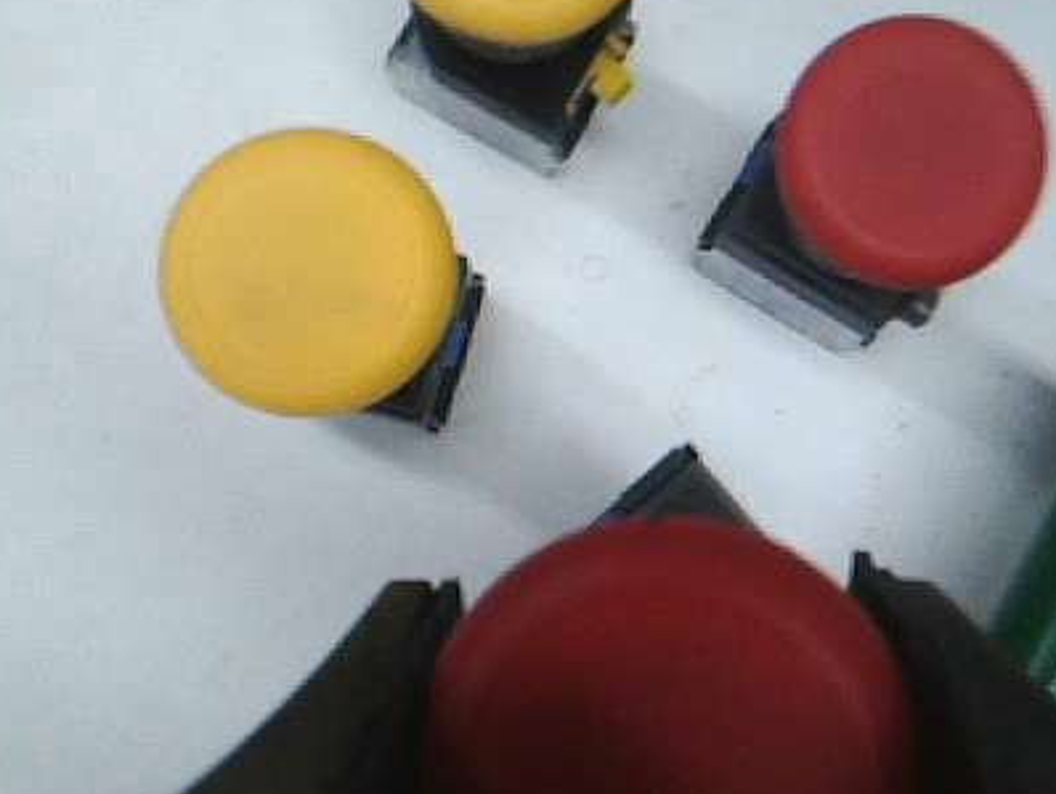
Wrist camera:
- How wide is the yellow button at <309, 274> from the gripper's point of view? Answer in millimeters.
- To grasp the yellow button at <309, 274>, the gripper must open about 37mm.
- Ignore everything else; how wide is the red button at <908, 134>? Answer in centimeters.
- From the image, the width of the red button at <908, 134> is estimated at 3.8cm.
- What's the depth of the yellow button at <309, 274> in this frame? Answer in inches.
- The distance between the lens and the yellow button at <309, 274> is 6.7in.
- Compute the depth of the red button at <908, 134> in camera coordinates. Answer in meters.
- Along the camera's viewing axis, the red button at <908, 134> is 0.179m out.
